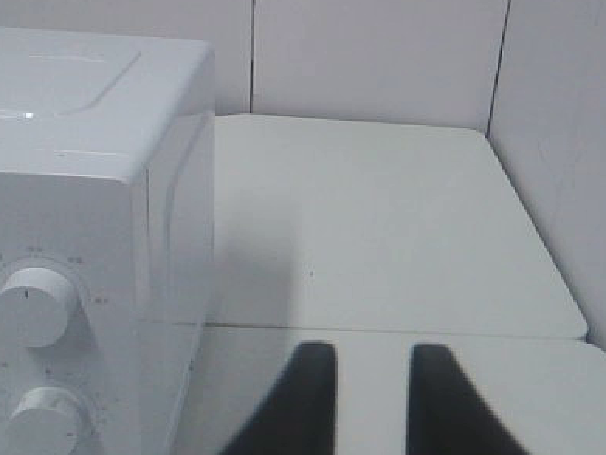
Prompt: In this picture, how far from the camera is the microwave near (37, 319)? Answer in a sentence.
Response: The distance from the camera to the microwave near (37, 319) is 396 mm.

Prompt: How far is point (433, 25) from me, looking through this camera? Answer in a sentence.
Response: The camera sees point (433, 25) at a depth of 1070 mm.

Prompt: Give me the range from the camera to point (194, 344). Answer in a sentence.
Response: Looking through the camera, point (194, 344) is about 619 mm away.

